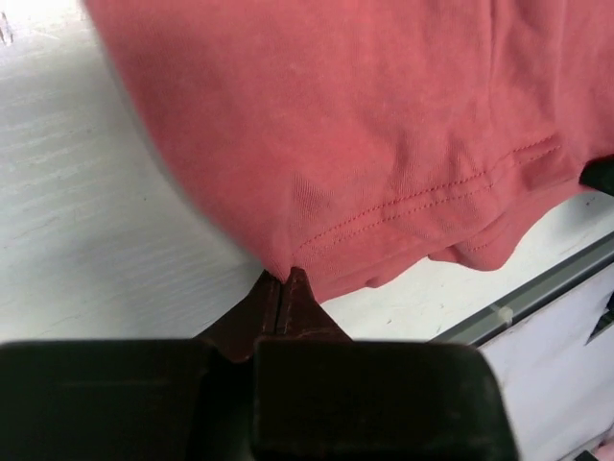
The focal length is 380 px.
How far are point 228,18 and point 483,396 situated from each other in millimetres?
105

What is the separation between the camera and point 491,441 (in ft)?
0.096

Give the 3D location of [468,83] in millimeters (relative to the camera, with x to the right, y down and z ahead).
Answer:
(65, -58, 143)

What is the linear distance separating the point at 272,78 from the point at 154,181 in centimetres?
4.8

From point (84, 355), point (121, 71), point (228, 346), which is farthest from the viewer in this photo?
point (121, 71)

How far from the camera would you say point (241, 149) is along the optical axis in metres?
0.119

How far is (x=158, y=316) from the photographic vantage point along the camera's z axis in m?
0.139

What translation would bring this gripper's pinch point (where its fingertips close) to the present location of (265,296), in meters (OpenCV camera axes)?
(-0.005, 0.001, -0.040)

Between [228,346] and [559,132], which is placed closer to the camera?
[228,346]

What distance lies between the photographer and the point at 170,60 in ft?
0.328

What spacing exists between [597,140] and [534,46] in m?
0.081

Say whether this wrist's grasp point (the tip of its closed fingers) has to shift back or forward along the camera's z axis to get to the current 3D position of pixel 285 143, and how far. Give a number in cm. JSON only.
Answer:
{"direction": "back", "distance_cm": 2.6}

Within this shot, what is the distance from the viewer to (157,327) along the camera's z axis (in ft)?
0.461

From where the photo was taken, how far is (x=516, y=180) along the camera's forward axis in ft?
0.563

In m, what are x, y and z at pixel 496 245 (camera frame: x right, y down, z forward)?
(0.092, 0.005, 0.175)

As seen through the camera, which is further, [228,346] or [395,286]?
[395,286]

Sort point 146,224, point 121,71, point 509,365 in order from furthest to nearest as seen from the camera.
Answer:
point 509,365
point 146,224
point 121,71

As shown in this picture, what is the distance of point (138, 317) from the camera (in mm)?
135

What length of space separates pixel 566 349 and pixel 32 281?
16.25 inches

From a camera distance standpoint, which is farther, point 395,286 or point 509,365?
point 509,365

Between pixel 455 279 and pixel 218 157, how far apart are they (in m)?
0.158

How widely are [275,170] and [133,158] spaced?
0.143 ft

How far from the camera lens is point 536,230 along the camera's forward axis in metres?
0.230

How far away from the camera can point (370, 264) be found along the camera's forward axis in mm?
157

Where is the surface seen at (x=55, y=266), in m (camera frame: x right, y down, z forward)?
(-0.075, 0.010, 0.114)

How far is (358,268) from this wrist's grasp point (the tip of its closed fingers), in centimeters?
3.0

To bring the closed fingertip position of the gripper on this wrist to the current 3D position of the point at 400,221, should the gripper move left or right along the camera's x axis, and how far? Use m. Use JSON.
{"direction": "right", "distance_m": 0.046}
